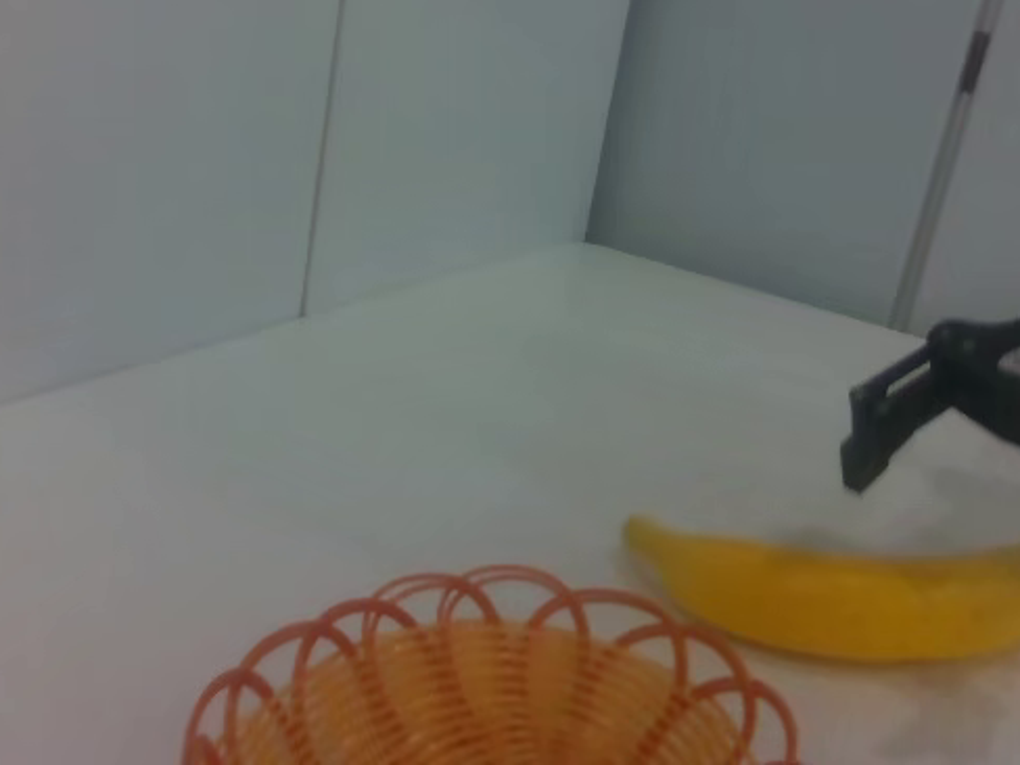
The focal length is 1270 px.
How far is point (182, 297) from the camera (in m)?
0.677
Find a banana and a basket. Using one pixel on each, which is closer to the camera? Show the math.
Banana: pixel (860, 609), depth ≈ 46.6 cm
Basket: pixel (419, 671), depth ≈ 37.3 cm
Compare the depths: 37.3 < 46.6
Closer: basket
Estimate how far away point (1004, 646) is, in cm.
48.9
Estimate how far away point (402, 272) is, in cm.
84.2
